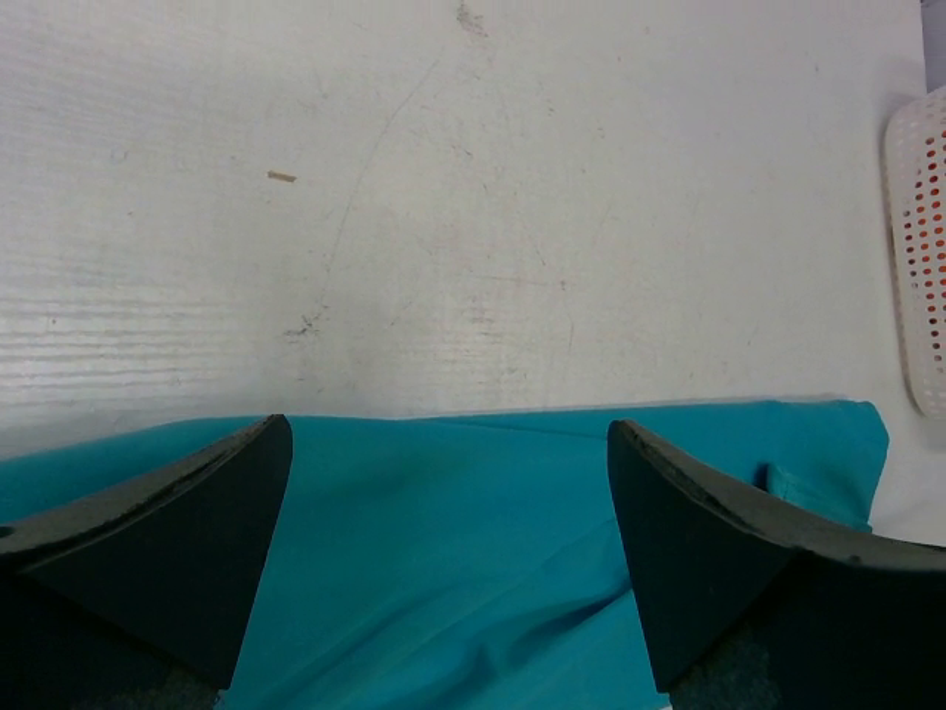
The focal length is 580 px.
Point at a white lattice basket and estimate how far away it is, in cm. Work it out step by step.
Location: (914, 148)
Endpoints: (915, 101), (915, 400)
Apparent size = 400 - 101 = 299 px
Actual size ≈ 27.4 cm
Distance from the camera = focal length * actual size / apparent size = 580 * 27.4 / 299 = 53.2 cm
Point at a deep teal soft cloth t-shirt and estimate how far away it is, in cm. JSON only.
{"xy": [445, 573], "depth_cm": 22.9}
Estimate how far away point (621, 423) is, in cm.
14.2
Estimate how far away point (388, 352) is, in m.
0.241
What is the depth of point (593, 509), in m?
0.278
